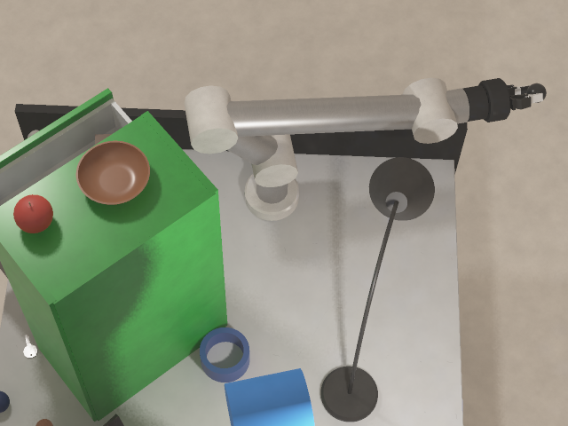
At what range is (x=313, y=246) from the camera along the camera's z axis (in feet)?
8.374

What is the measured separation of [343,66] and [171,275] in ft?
5.294

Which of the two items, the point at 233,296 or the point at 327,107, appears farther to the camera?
the point at 233,296

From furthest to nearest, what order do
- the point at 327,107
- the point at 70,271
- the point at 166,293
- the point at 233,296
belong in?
the point at 233,296, the point at 327,107, the point at 166,293, the point at 70,271

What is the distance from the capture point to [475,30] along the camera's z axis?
11.904ft

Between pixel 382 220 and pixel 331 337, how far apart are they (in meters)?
0.294

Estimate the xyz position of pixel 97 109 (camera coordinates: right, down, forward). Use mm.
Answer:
(-322, -178, 2078)

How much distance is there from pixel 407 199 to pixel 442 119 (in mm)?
220

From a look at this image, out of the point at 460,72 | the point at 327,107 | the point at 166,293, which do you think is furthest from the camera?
the point at 460,72

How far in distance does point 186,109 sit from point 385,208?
0.423 m

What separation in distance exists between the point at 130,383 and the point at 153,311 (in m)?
0.252

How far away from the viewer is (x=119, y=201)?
1.941 metres

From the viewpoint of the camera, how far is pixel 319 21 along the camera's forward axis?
3.636 m

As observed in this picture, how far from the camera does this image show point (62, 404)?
93.68 inches

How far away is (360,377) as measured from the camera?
7.858ft

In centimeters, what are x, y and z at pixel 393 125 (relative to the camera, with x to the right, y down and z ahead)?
(21.3, -17.0, 234.6)

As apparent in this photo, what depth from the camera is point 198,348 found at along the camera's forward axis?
2.438m

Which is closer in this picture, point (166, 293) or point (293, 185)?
point (166, 293)

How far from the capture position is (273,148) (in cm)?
240.0

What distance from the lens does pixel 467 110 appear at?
2363 millimetres

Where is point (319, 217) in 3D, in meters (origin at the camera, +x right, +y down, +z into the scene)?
(0.077, 0.010, 2.585)

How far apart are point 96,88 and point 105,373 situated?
147.6cm

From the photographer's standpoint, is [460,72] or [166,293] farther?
[460,72]
